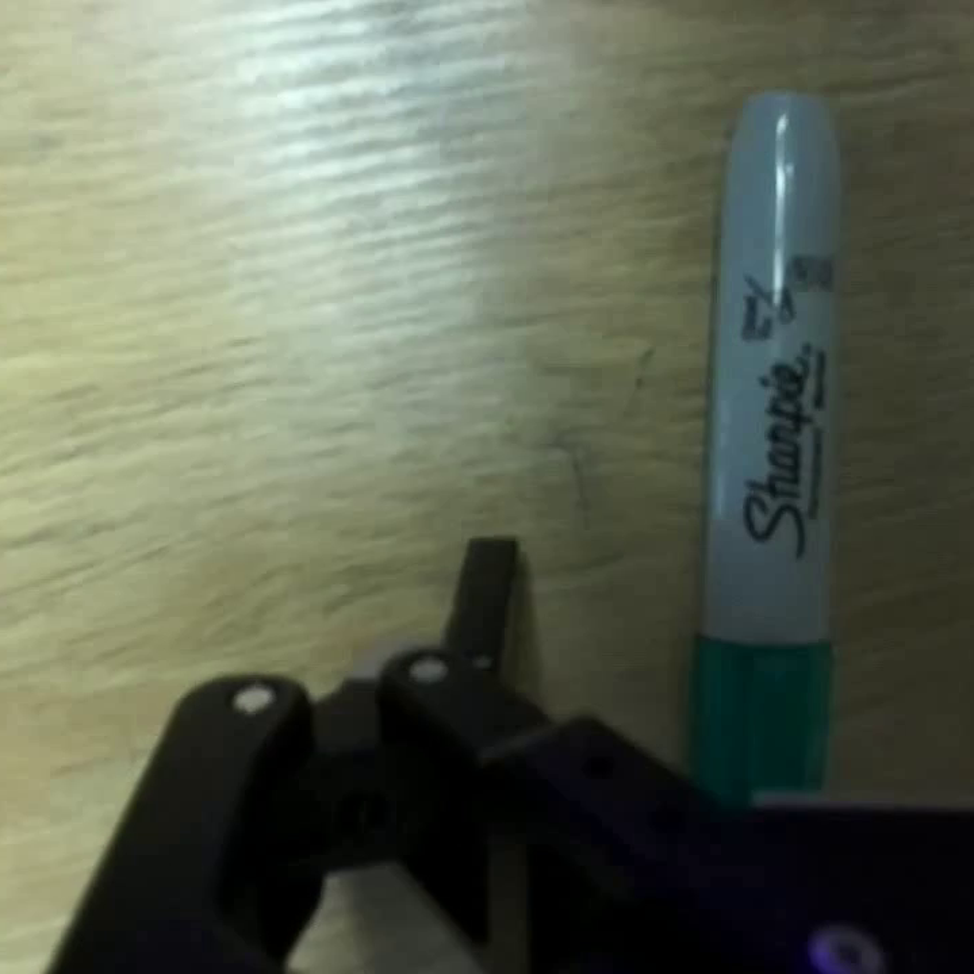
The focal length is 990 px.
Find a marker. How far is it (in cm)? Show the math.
Position in the image: (764, 654)
Endpoints: (707, 445), (834, 451)
Span in the image = √((834 - 707)² + (451 - 445)²) = 127 px
True span ≈ 2.0 cm
Distance = focal length × true span / span in the image = 990 × 2.0 / 127 = 15.6 cm
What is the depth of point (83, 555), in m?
0.160
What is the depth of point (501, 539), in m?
0.150
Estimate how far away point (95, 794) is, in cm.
16.3
